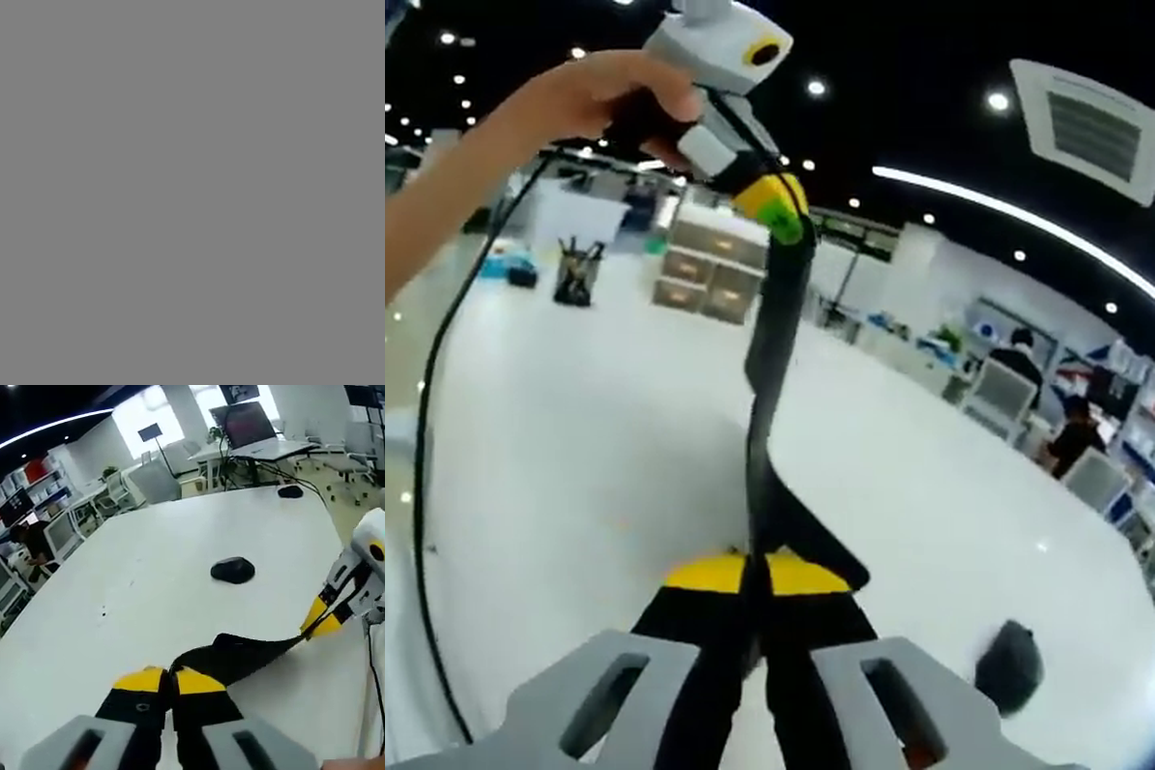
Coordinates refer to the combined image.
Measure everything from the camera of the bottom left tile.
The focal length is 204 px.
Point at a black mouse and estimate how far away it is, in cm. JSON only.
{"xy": [232, 570], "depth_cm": 42.2}
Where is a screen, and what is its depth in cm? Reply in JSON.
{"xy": [248, 423], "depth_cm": 73.7}
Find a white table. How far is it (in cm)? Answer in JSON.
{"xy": [136, 606], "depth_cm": 50.4}
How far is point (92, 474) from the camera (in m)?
5.55
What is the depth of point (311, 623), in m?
0.19
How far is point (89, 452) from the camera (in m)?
5.08
